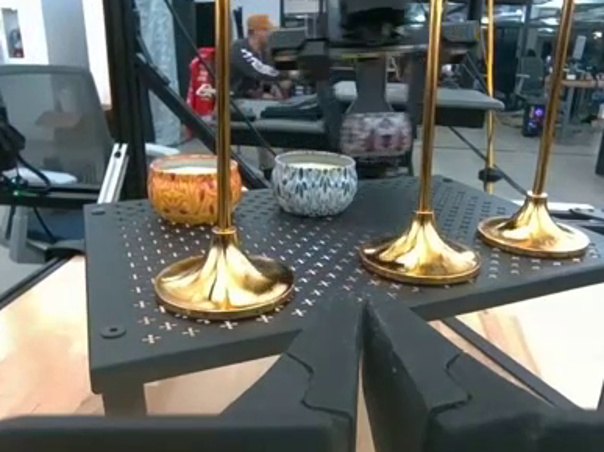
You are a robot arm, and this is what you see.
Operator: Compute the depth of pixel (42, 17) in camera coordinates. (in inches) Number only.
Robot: 175.3
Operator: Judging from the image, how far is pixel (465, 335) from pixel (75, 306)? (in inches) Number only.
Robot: 15.2
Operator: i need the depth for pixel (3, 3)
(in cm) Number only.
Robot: 443.0
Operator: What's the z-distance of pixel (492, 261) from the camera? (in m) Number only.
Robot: 0.289
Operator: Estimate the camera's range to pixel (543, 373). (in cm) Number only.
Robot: 41.7
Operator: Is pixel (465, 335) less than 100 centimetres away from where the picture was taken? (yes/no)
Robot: yes
